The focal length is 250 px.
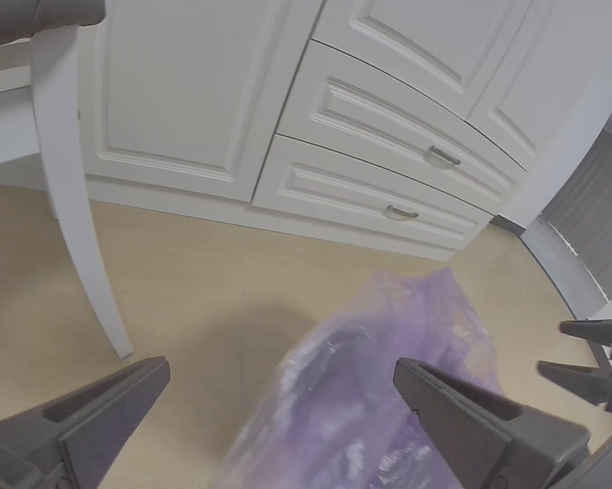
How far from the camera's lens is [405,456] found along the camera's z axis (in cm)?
18.6

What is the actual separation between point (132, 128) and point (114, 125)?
39mm

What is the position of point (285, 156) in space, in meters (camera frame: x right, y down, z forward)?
(-0.040, -0.183, 0.495)

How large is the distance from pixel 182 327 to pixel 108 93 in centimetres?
44.7

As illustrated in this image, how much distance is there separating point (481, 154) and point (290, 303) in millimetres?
615

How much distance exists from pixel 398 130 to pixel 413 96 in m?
0.077

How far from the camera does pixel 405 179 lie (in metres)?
0.589

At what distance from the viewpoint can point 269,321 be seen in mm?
472

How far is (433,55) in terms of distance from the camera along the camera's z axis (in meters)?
0.378

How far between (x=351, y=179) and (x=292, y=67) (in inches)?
11.00

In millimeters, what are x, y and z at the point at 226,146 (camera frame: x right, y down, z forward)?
(-153, -194, 454)

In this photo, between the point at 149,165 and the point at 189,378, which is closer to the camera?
the point at 189,378

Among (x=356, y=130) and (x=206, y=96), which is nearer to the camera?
(x=206, y=96)

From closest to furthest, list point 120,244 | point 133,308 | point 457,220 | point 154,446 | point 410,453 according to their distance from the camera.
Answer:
point 410,453 < point 154,446 < point 133,308 < point 120,244 < point 457,220

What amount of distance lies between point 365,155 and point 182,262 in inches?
17.97

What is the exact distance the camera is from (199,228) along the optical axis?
1.852 feet

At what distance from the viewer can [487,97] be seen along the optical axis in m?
0.453

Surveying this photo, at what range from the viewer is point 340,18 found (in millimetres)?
319

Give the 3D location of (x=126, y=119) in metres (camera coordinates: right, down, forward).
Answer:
(-0.332, -0.238, 0.364)

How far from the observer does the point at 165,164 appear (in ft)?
1.489

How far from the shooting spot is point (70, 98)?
0.087m

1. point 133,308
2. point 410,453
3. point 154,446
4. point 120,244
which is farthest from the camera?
point 120,244

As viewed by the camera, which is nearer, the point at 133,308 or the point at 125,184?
the point at 133,308
